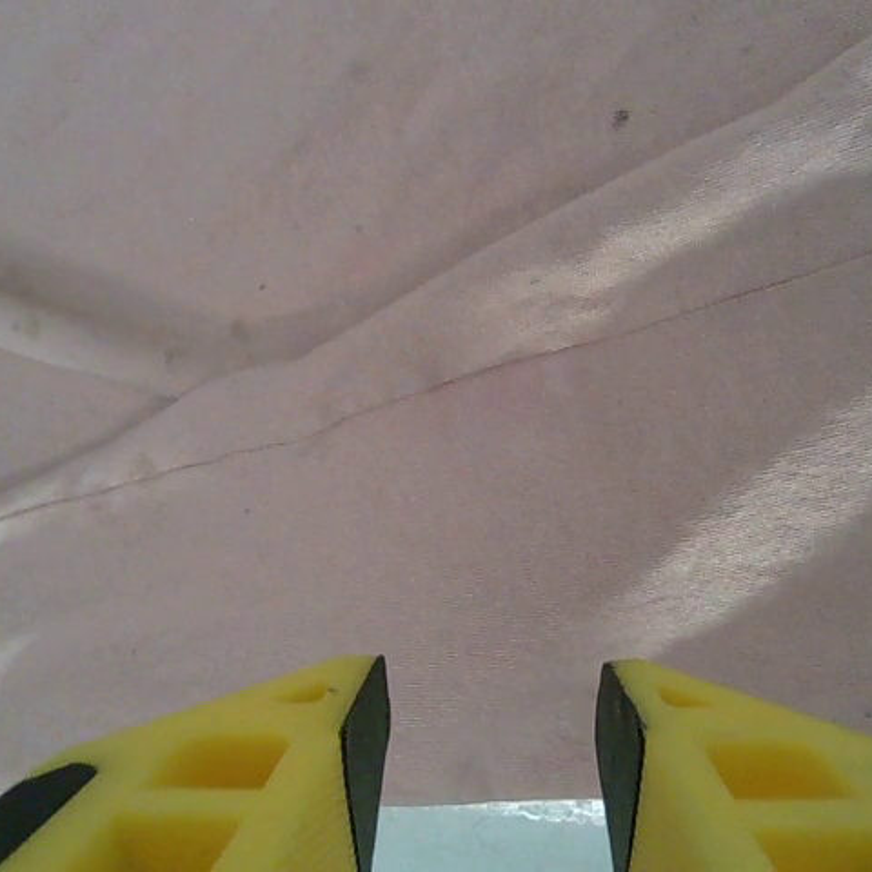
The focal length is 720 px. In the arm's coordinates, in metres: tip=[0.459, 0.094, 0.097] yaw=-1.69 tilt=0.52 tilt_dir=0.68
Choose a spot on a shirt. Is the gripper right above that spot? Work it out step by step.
Shirt: pixel (542, 273)
Going straight down, the gripper lands at: (621, 544)
Offset right in the picture ≈ -0.020 m
Offset up in the picture ≈ 0.063 m
Picture right, in the arm's axes = (cos(yaw), sin(yaw)) = (cos(-1.69), sin(-1.69)) = (-0.119, -0.993)
Picture up, in the arm's axes = (-sin(yaw), cos(yaw)) = (0.993, -0.119)
Move = offset right · picture right + offset up · picture up = -0.020 · (-0.119, -0.993) + 0.063 · (0.993, -0.119) = (0.065, 0.012) m
Target = tip + move = (0.459, 0.094) + (0.065, 0.012) = (0.524, 0.106) m
Length of the move = √(0.065² + 0.012²) = 0.066 m
Lined up (within 0.02 m)? 0.066 ≥ 0.02, so no
